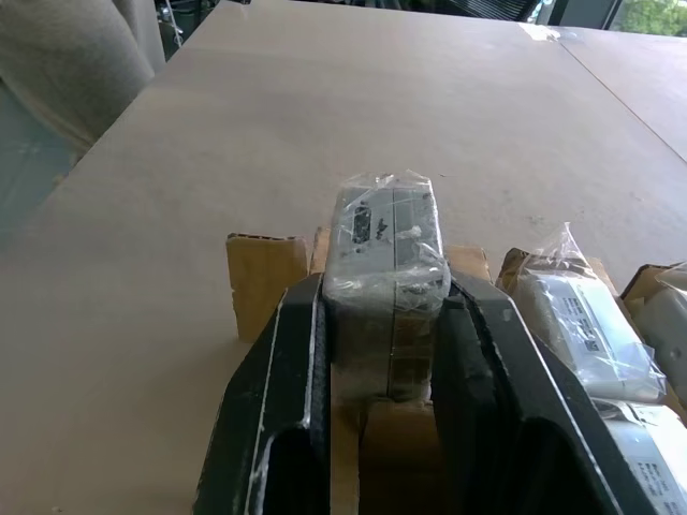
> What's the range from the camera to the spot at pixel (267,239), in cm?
approx. 12.4 cm
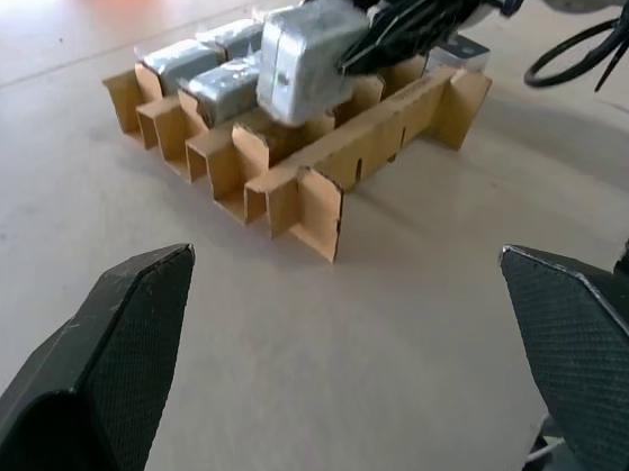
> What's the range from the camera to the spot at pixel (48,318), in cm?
approx. 18.8 cm
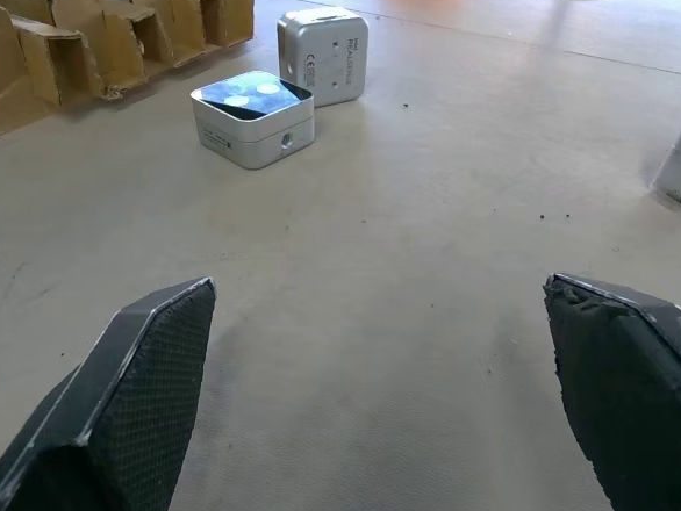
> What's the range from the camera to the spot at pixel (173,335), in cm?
approx. 7.9 cm
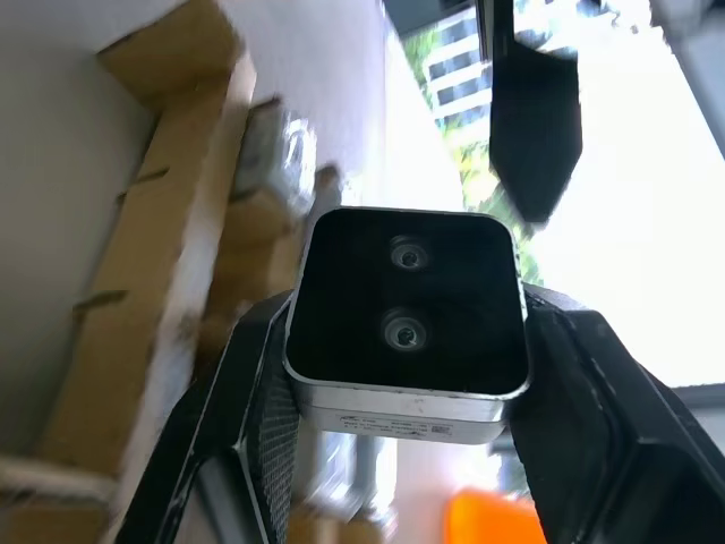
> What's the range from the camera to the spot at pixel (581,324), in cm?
approx. 7.0 cm
